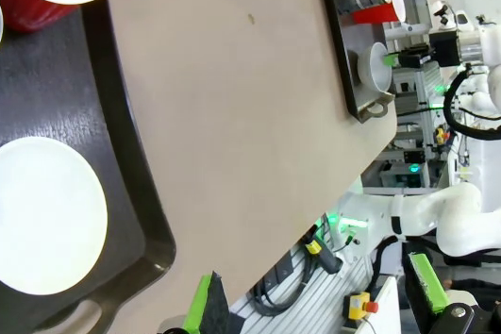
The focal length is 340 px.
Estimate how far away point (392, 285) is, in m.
1.17
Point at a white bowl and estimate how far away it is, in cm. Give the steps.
Location: (374, 73)
Endpoints: (374, 43), (374, 90)
Size in the image = 90 - 43 = 47 px
True size ≈ 10.8 cm
Depth = focal length × true size / size in the image = 340 × 10.8 / 47 = 78.1 cm
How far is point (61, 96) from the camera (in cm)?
24.9
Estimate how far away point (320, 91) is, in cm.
63.0
